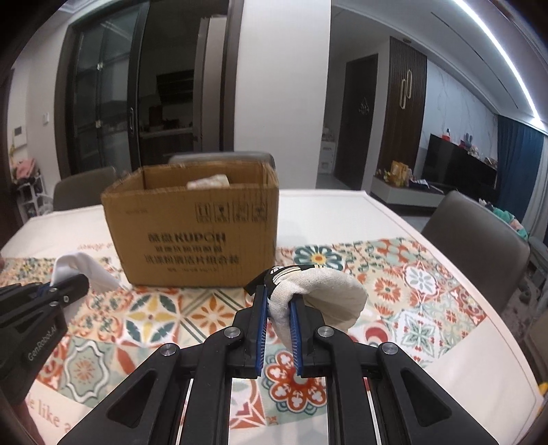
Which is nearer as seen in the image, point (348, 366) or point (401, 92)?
point (348, 366)

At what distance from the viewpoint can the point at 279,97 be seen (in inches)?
45.20

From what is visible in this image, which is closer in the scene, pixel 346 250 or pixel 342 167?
pixel 346 250

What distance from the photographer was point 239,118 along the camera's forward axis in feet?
3.89

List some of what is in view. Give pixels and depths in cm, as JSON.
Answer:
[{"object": "box", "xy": [191, 232], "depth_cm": 24.0}]

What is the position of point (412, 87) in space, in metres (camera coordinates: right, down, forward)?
(1.678, -1.848, 1.728)

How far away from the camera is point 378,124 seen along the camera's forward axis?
7.118ft

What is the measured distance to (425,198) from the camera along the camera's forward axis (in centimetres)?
221.1

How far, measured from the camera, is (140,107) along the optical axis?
2513mm

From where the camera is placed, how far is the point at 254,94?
1.11 meters

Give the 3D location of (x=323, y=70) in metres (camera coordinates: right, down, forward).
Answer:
(0.306, -1.108, 1.065)

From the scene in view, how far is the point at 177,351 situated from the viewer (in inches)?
2.41

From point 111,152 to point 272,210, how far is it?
5.730 ft

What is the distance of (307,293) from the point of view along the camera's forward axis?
0.11m

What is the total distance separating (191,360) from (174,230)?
20.3 centimetres

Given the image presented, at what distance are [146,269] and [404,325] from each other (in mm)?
383

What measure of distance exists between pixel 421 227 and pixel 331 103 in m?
2.63

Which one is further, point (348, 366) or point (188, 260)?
point (188, 260)
